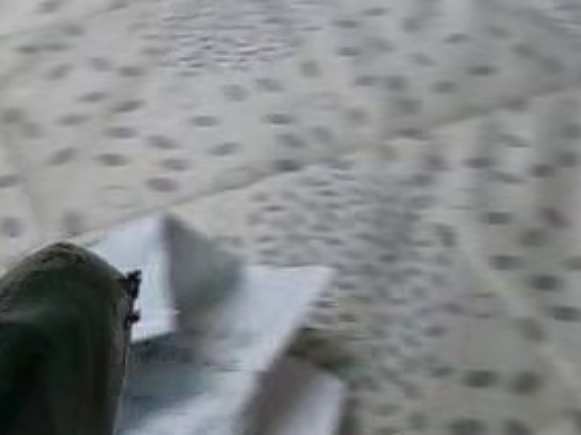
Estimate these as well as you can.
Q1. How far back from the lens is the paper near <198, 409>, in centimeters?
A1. That's 16.8 centimeters.

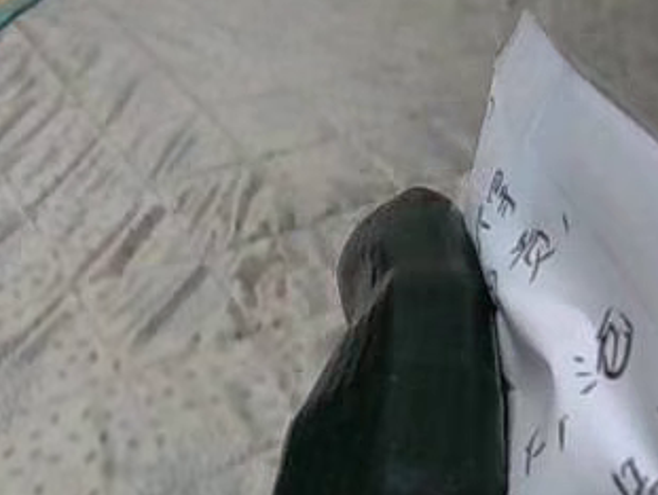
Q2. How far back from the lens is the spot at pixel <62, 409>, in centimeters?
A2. That's 56.4 centimeters.

